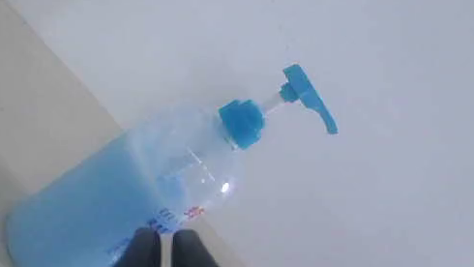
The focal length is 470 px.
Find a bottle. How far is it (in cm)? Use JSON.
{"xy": [120, 204], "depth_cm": 33.8}
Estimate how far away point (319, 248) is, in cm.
73.8
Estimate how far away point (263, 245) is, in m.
0.765
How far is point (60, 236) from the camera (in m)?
0.356
